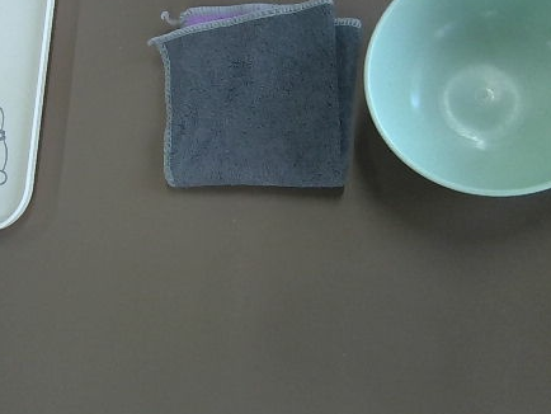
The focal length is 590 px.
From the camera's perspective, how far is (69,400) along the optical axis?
40.8cm

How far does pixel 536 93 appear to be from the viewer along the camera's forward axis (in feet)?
1.150

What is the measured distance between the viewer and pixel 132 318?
1.324 feet

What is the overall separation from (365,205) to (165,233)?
137mm

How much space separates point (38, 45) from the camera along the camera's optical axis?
1.458 feet

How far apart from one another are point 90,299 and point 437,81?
0.900 feet

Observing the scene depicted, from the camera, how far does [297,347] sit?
0.376 m

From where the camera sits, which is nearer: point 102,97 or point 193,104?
point 193,104

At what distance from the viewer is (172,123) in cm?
40.3

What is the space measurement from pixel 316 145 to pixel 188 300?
13.4 centimetres

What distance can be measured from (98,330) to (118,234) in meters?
0.068

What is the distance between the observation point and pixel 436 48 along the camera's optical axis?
358 millimetres

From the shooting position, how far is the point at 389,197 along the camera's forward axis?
1.223 feet

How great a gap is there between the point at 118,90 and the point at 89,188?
0.075 m

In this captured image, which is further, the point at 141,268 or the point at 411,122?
the point at 141,268

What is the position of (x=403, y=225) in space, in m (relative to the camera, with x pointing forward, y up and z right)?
(0.369, -0.011, 0.078)

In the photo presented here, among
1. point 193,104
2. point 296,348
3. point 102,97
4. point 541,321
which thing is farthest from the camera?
point 102,97

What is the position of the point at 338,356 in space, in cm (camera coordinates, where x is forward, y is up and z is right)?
(37.0, -9.1, 3.8)

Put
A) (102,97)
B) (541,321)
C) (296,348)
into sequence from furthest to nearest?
(102,97) > (296,348) > (541,321)

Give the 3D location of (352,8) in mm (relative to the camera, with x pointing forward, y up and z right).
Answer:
(390, 134, 52)

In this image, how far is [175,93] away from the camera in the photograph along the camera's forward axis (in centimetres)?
40.7

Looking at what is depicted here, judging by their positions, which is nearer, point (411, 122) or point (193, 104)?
point (411, 122)

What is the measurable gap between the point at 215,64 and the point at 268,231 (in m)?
0.122
